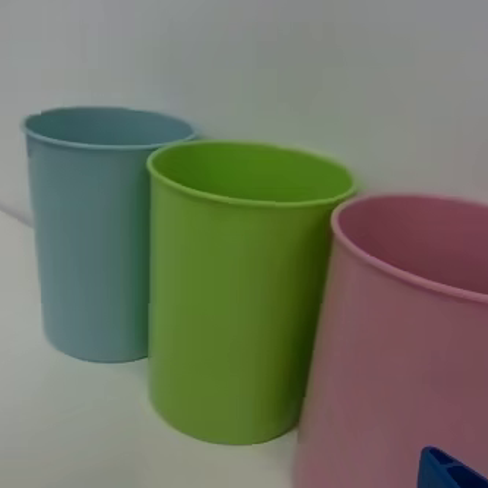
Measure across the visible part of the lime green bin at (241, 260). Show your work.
Physical span ≈ 26.4 cm
Edge pixels: (251, 144), (251, 443)
Span in pixels = 443 - 144 = 299 px
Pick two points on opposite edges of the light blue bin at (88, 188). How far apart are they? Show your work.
Physical span ≈ 25.5 cm
Edge pixels: (59, 349), (114, 109)
Span in pixels = √((114 - 59)² + (349 - 109)²) = 246 px
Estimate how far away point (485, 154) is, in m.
0.410
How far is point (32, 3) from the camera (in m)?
0.686
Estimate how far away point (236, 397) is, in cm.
47.2
